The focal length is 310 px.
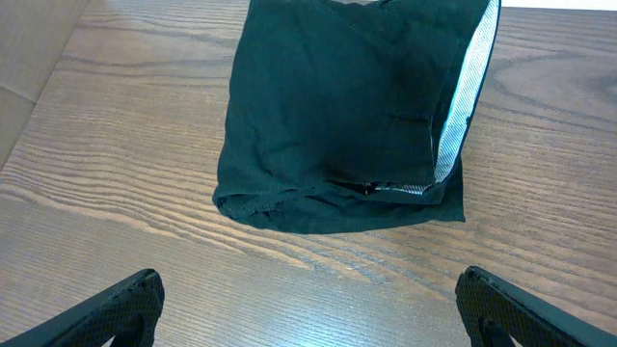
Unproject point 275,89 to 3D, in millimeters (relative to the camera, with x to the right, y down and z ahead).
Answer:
(-38, -89, 328)

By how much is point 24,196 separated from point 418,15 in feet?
1.742

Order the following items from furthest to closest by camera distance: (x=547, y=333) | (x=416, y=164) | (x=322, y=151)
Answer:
1. (x=322, y=151)
2. (x=416, y=164)
3. (x=547, y=333)

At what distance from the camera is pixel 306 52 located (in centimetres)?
32.8

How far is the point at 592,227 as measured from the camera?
296 millimetres

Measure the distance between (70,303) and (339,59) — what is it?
0.408 meters

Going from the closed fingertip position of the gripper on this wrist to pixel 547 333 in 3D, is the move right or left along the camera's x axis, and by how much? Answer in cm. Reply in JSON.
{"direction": "right", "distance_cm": 4.8}

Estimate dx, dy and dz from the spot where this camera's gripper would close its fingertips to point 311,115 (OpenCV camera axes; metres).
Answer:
(0.002, -0.093, 0.218)

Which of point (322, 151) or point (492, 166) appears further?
point (492, 166)

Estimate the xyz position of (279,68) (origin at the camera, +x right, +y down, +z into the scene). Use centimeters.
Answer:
(-3.4, -11.1, 33.1)

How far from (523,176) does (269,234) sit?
27.3 centimetres

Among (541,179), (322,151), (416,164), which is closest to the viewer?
(416,164)

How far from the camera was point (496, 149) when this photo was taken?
1.088ft

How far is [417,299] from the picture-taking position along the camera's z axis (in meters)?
0.302

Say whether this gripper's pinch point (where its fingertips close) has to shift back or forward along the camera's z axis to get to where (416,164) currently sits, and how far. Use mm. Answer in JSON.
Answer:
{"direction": "forward", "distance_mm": 169}

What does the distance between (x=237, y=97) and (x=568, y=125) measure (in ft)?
1.157

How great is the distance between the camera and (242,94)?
336 millimetres

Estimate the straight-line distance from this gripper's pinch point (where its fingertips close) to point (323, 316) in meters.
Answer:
0.241

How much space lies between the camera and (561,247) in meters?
0.295

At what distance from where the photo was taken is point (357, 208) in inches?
12.51

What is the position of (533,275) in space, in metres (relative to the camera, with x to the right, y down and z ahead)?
(0.209, 0.095, 0.292)

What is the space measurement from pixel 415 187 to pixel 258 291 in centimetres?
19.3

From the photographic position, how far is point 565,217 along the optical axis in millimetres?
302

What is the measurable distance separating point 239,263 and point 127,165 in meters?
0.201

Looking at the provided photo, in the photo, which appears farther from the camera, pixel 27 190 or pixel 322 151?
pixel 27 190

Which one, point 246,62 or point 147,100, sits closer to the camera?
point 246,62

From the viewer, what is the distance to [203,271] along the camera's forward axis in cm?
34.3
